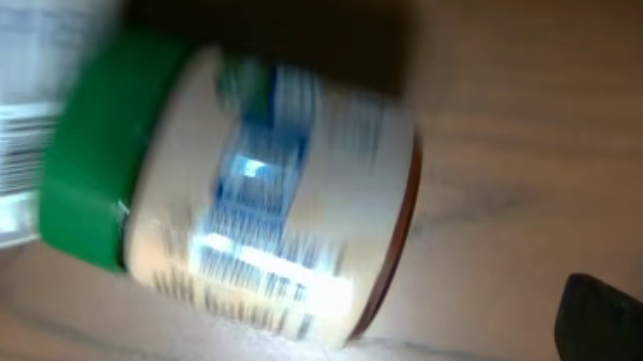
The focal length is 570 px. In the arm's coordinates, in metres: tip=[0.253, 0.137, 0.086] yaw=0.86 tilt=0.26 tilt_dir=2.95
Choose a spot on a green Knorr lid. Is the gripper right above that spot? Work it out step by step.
Green Knorr lid: pixel (125, 82)
Spot straight below the gripper: (278, 262)
Gap right in the image ≈ -0.036 m
Gap up in the image ≈ 0.036 m
Image right, in the arm's axes = (cos(yaw), sin(yaw)) = (cos(0.86), sin(0.86)) = (0.652, 0.758)
Image up, in the arm's axes = (-sin(yaw), cos(yaw)) = (-0.758, 0.652)
Move = gap right × image right + gap up × image up = -0.036 × (0.652, 0.758) + 0.036 × (-0.758, 0.652) = (-0.051, -0.004) m
Goal = tip + move = (0.253, 0.137) + (-0.051, -0.004) = (0.202, 0.133) m
Distance to move = √((-0.051)² + (-0.004)²) = 0.051 m
Lined up (within 0.02 m)? 0.051 ≥ 0.02, so no
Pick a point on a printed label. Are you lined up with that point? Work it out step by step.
Printed label: pixel (273, 181)
Spot straight below the gripper: (278, 262)
Gap right in the image ≈ -0.002 m
Gap up in the image ≈ 0.017 m
Image right, in the arm's axes = (cos(yaw), sin(yaw)) = (cos(0.86), sin(0.86)) = (0.652, 0.758)
Image up, in the arm's axes = (-sin(yaw), cos(yaw)) = (-0.758, 0.652)
Move = gap right × image right + gap up × image up = -0.002 × (0.652, 0.758) + 0.017 × (-0.758, 0.652) = (-0.014, 0.010) m
Goal = tip + move = (0.253, 0.137) + (-0.014, 0.010) = (0.239, 0.147) m
Distance to move = √((-0.014)² + 0.010²) = 0.017 m
Lined up (within 0.02 m)? 0.017 < 0.02, so yes
